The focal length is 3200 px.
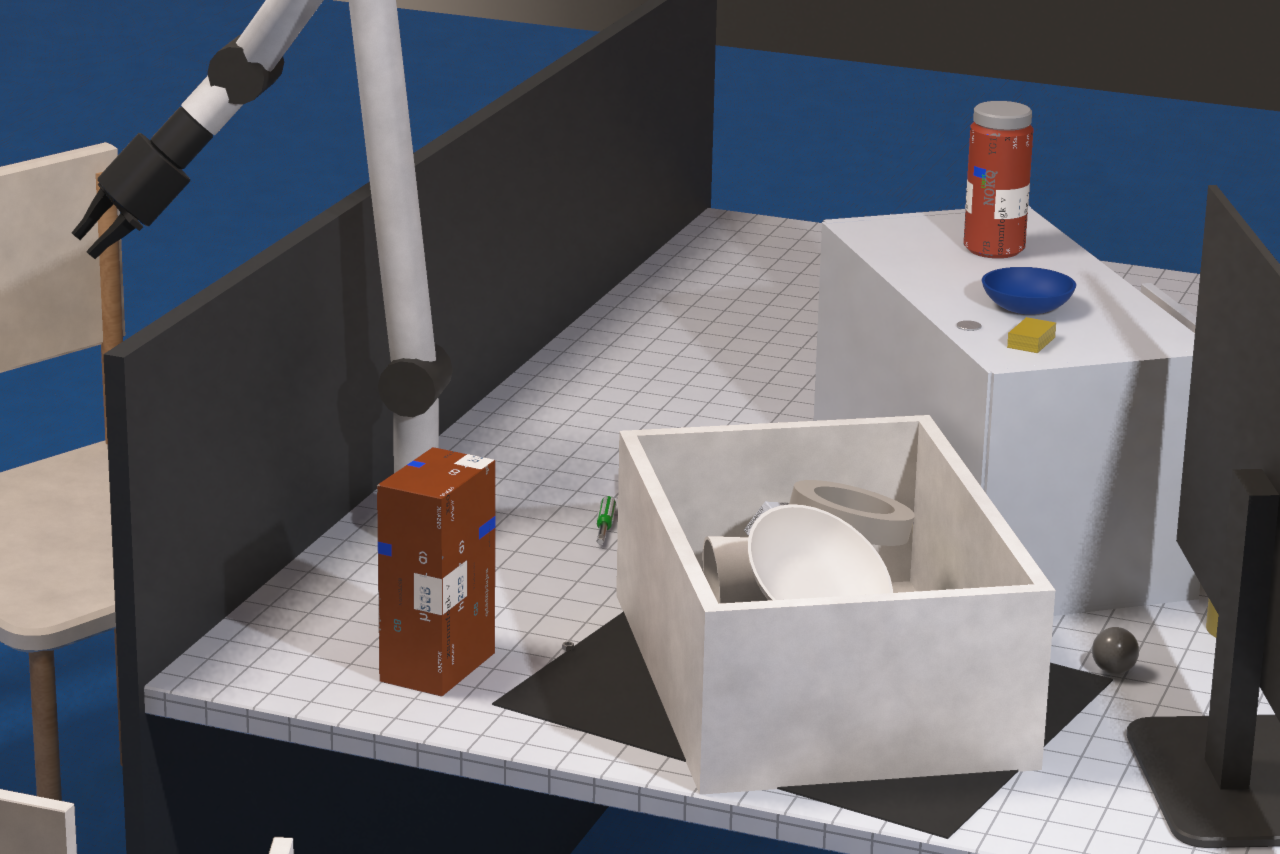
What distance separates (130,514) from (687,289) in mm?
1222

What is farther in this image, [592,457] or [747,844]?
[747,844]

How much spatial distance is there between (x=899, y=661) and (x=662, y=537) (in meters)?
0.253

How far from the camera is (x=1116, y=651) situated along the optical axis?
9.507 ft

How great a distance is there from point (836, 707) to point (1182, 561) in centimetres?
52.1

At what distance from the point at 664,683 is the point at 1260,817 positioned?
532 mm

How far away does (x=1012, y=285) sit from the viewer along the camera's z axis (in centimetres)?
312.1

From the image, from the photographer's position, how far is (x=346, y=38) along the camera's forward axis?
7.650m

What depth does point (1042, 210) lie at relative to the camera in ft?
21.399

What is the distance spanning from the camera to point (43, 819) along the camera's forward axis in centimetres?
236.2

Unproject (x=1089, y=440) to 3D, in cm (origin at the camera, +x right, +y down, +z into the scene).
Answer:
(41.8, 1.3, 298.0)

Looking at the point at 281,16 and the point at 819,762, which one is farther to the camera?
the point at 281,16

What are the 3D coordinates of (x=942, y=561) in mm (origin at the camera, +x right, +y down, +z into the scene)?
(281, 125, 2980)

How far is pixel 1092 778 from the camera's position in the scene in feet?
8.988

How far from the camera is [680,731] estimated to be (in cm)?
277.1

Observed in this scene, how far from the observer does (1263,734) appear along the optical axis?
110.23 inches

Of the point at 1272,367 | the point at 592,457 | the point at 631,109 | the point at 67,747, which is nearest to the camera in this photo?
the point at 1272,367
